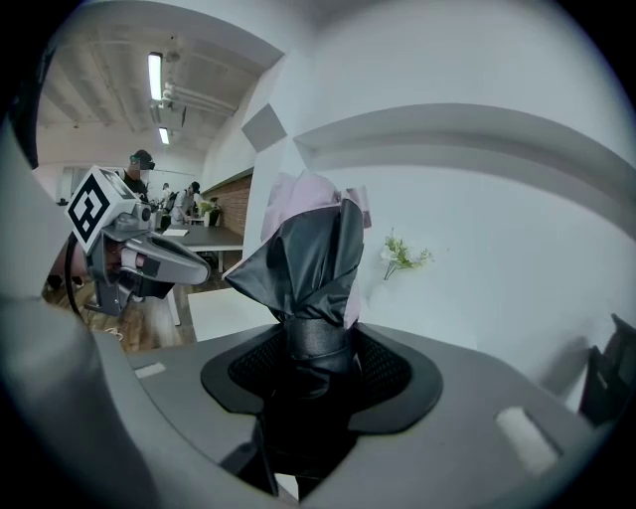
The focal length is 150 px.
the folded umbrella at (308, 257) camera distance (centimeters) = 9.6
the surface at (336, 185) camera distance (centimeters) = 70.9
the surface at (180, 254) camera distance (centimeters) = 14.3
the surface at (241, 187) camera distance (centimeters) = 159.9
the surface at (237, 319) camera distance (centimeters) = 35.5
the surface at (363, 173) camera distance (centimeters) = 60.9
